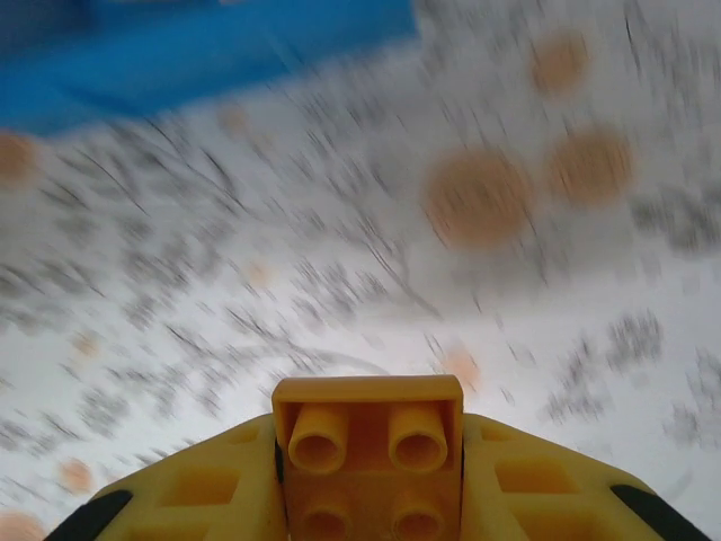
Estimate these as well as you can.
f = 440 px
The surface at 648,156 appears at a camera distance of fifteen centimetres.
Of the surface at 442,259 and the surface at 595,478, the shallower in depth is the surface at 595,478.
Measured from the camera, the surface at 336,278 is eighteen centimetres away.
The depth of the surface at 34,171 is twenty-one centimetres.
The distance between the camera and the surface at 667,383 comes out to sixteen centimetres.
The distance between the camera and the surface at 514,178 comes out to sixteen centimetres.
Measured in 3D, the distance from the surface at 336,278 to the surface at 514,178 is eight centimetres.
